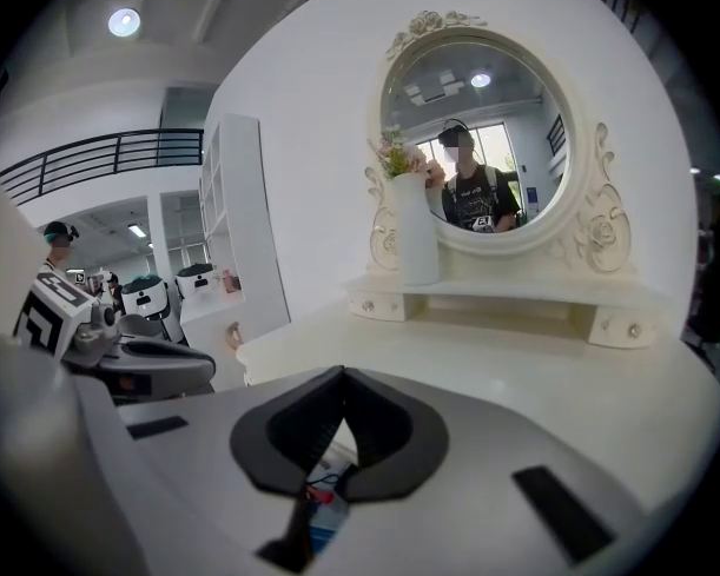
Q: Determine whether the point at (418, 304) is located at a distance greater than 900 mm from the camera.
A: No.
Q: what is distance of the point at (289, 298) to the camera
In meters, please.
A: Approx. 1.036 m.
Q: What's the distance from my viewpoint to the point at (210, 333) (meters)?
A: Approx. 0.724 m.
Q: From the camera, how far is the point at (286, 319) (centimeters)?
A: Approx. 108.4 cm.
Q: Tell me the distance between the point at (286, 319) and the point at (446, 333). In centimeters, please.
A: Approx. 99.3 cm.
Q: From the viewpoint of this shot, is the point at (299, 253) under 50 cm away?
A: No.
